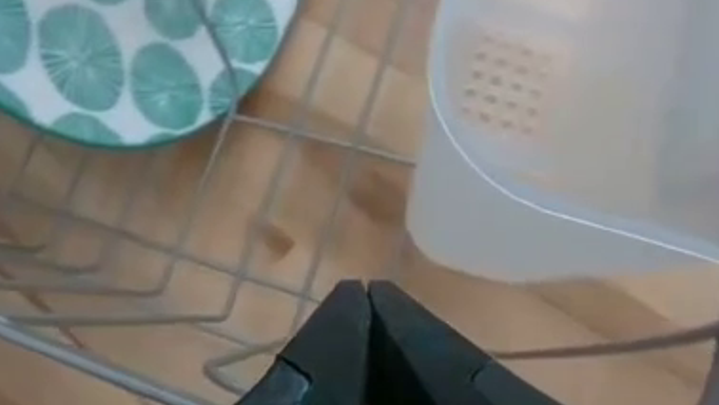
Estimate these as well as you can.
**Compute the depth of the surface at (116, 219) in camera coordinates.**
Approximately 27.2 centimetres.

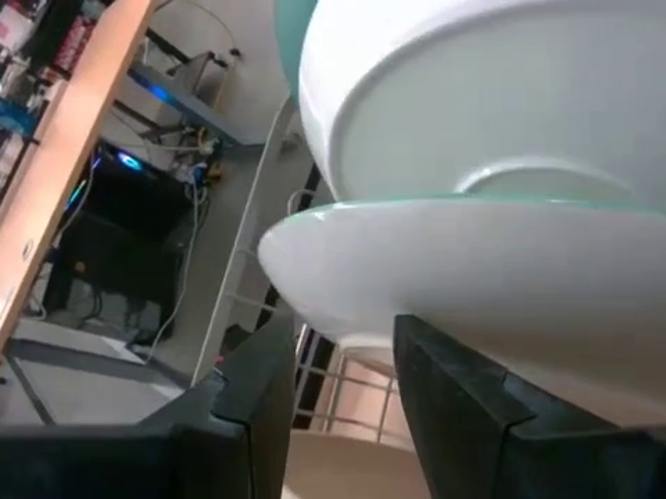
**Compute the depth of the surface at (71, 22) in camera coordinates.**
Approximately 222.9 centimetres.

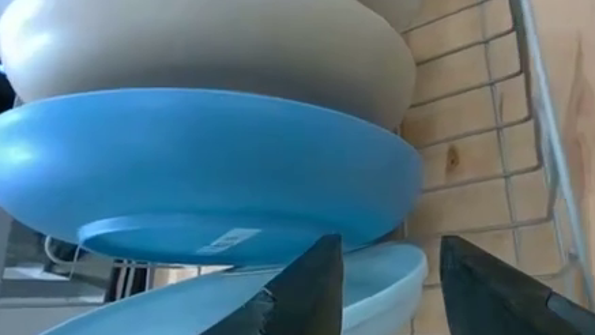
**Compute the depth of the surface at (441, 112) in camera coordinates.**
Approximately 26.9 centimetres.

